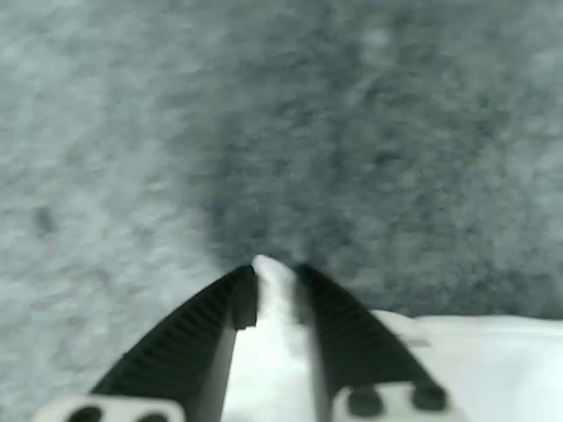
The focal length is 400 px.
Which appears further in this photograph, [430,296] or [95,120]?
[430,296]

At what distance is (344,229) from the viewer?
117 millimetres

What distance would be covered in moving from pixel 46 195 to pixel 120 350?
0.183 ft

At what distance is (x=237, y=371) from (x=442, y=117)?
0.316 ft

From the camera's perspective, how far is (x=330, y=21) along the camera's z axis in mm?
97

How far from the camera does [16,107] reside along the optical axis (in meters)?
0.103

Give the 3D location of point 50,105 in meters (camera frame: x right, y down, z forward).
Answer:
(-0.059, -0.027, 0.103)

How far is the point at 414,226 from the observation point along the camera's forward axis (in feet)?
0.384

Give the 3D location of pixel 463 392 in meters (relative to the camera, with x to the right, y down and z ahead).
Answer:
(0.059, 0.058, 0.128)

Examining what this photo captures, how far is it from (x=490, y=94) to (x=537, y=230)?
4.5 cm

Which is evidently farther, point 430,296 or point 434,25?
point 430,296

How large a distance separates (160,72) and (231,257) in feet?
0.180

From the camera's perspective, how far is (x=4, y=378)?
0.135 metres

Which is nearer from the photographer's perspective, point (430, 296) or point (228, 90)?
point (228, 90)

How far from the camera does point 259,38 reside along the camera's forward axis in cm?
9.8

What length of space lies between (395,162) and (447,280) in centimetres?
4.3

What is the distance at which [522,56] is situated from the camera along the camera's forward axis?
10.0 cm

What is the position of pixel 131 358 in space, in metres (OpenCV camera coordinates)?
(-0.033, 0.033, 0.089)

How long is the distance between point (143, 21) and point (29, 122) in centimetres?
4.0

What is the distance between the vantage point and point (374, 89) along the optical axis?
0.337 feet

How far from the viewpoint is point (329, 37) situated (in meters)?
0.098
